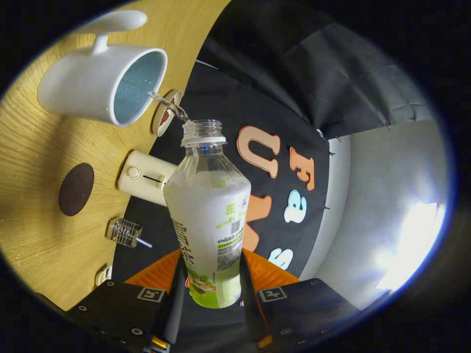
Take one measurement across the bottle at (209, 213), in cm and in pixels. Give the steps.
Real size ~ 4.7 cm
Opposite edges: (168, 209), (244, 217)
Apparent size = sqrt((244 - 168)**2 + (217 - 209)**2) = 76 px
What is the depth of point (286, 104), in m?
0.83
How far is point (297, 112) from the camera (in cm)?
87.9
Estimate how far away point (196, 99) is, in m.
0.64
